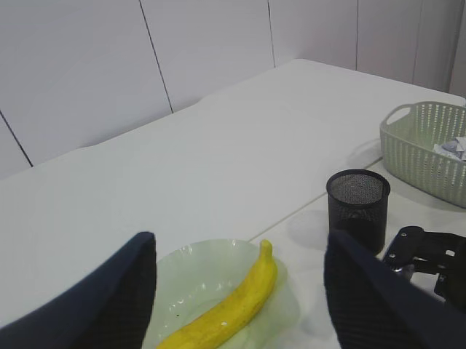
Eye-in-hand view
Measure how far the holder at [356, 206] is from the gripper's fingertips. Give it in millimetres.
around 388mm
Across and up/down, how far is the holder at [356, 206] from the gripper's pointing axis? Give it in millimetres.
right by 157mm, then down by 152mm
